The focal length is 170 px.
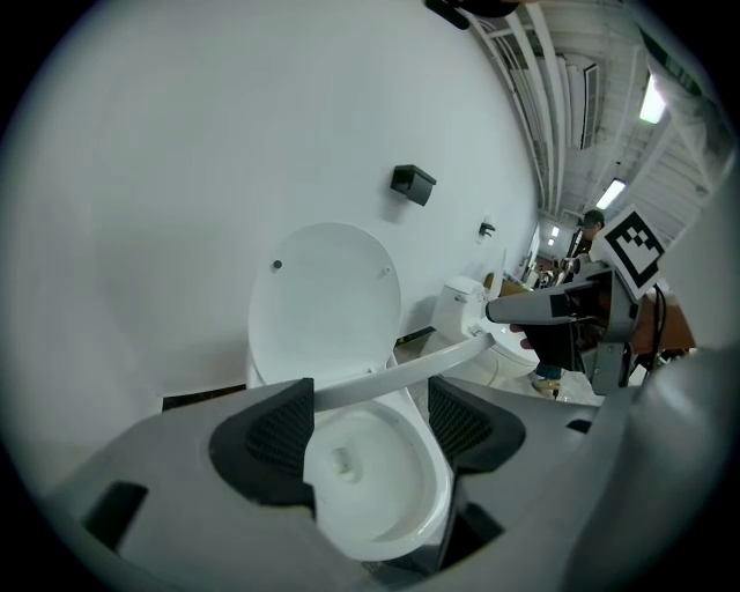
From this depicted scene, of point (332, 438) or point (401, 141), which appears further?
point (401, 141)

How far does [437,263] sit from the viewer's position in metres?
1.151

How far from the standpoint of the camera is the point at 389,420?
0.445 meters

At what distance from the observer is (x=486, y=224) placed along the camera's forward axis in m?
1.321

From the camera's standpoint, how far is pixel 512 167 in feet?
4.309

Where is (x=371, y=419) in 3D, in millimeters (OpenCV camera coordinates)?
(6, 371, 455)

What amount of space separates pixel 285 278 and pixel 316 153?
1.442ft

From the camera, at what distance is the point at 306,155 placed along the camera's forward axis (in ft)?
1.446

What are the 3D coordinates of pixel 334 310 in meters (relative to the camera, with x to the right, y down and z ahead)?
(-0.080, 0.036, 0.392)

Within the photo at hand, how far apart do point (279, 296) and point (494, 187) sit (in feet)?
6.045

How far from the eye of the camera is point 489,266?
1959 millimetres

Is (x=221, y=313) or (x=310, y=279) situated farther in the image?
(x=221, y=313)

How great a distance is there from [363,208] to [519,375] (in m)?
1.183

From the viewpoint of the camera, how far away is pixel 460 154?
811 mm

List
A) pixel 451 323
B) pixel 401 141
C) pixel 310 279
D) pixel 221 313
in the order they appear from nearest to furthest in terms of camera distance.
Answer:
pixel 310 279 → pixel 221 313 → pixel 401 141 → pixel 451 323

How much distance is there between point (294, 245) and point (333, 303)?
15.0cm

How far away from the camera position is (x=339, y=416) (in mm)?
427
